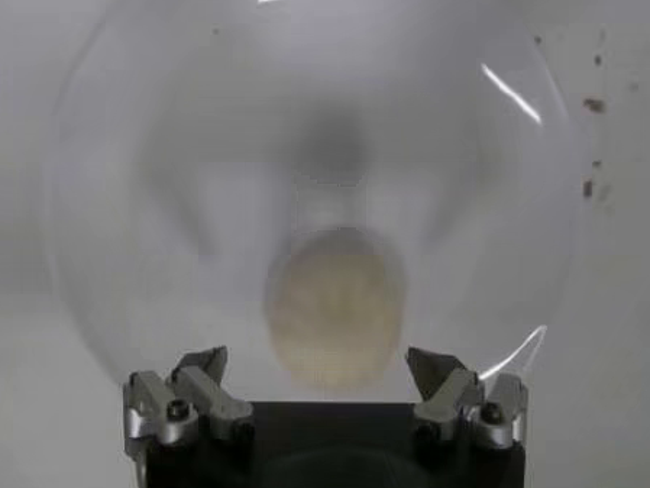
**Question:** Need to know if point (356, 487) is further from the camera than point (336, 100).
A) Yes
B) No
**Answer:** B

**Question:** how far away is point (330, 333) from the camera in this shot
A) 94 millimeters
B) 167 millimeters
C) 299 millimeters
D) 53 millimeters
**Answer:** C

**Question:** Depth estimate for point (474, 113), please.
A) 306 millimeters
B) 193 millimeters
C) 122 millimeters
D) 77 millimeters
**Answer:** A

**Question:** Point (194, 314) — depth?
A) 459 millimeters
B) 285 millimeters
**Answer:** B

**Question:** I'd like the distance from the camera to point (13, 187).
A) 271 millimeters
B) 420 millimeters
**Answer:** A

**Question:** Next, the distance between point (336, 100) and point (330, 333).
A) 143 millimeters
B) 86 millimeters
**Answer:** A

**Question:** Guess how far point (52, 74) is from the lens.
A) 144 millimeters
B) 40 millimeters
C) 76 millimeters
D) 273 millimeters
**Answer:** D

